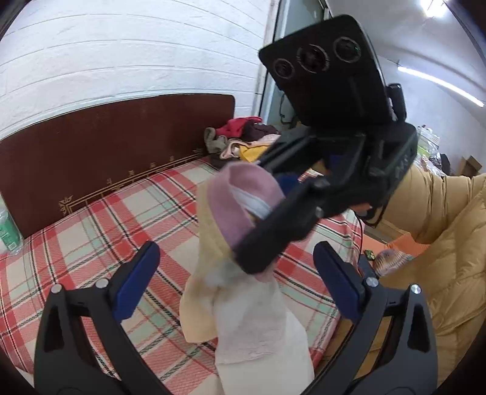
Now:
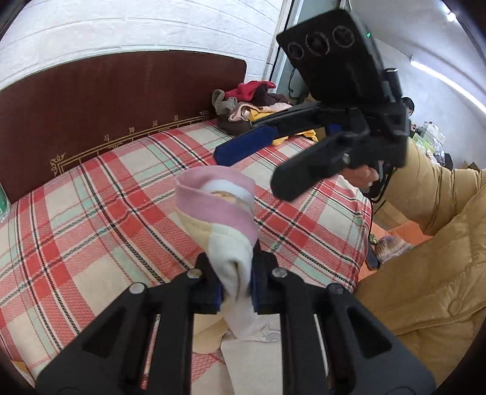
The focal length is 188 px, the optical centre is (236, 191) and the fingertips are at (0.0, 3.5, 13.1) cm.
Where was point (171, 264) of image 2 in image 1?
[172, 294]
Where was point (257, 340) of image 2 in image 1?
[250, 359]
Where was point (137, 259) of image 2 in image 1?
[145, 293]
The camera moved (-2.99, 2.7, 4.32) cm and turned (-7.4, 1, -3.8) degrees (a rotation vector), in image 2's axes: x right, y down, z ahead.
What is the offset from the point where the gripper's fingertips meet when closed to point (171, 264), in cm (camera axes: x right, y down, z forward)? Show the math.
Same point in image 1: (172, 294)
Lens distortion: too large to triangulate
Depth by eye ≈ 24.2 cm
Right of the camera ≈ -9.2 cm
Down from the camera ≈ 10.3 cm
Offset = (right, down, depth) - fingertips = (-9.2, 10.3, 24.2) - (0.0, 3.5, 13.1) = (-9.2, 6.8, 11.1) cm
If I closed now, would that point be between the fingertips? no
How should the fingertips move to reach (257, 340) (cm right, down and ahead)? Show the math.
Same point in image 1: (250, 359)
Lens distortion: too large to triangulate
Depth by eye ≈ 17.3 cm
Right of the camera ≈ 2.6 cm
Down from the camera ≈ 18.0 cm
Offset = (right, down, depth) - fingertips = (2.6, 18.0, 17.3) - (0.0, 3.5, 13.1) = (2.6, 14.5, 4.2) cm
If I closed now, would that point be between the fingertips? no
